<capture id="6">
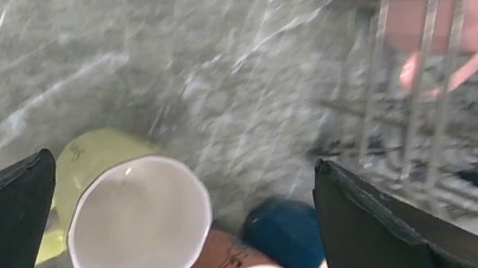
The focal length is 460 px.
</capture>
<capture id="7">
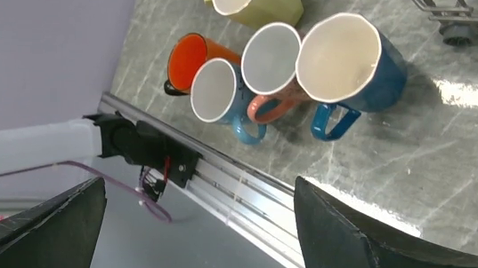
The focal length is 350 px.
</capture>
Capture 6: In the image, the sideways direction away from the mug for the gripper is right.
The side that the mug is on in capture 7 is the right.
